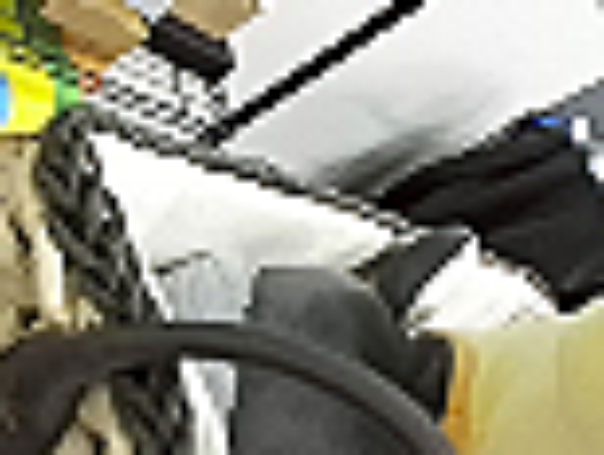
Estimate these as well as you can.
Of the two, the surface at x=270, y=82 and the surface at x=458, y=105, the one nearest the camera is the surface at x=270, y=82.
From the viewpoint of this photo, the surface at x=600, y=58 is 1.90 m away.
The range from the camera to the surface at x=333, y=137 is 1.98 m.
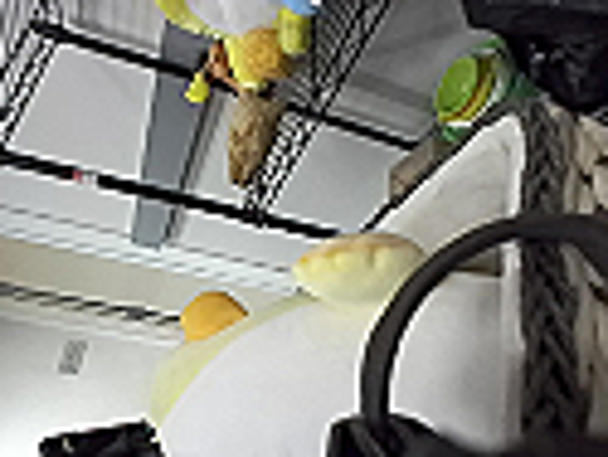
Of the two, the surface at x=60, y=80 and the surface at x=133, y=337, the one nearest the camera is the surface at x=60, y=80.
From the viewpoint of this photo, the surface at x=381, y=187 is 1.36 m away.
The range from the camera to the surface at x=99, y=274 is 2.78 m.
